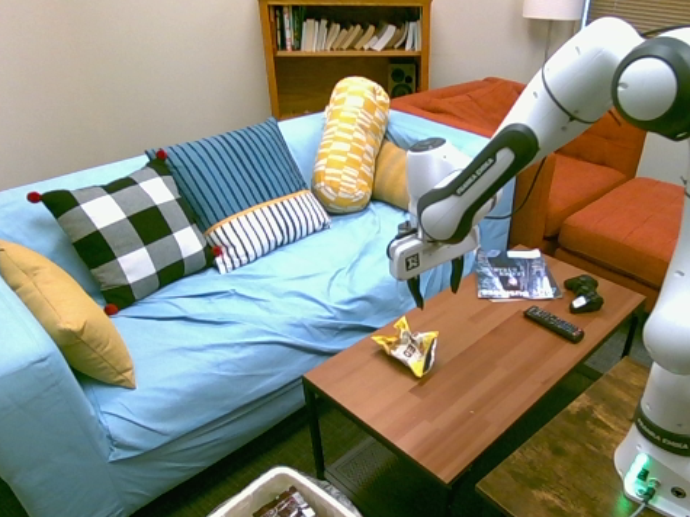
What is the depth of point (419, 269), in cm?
113.4
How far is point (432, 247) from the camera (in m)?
1.13
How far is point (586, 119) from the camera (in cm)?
79.4
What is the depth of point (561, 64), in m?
0.76
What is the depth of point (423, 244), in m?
1.11
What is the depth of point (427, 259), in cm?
113.3
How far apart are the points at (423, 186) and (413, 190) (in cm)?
2.4
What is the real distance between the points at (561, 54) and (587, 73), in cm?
4.8
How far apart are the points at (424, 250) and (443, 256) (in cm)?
5.1
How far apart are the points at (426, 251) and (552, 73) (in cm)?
44.2
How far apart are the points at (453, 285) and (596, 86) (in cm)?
56.3
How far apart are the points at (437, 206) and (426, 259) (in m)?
0.22
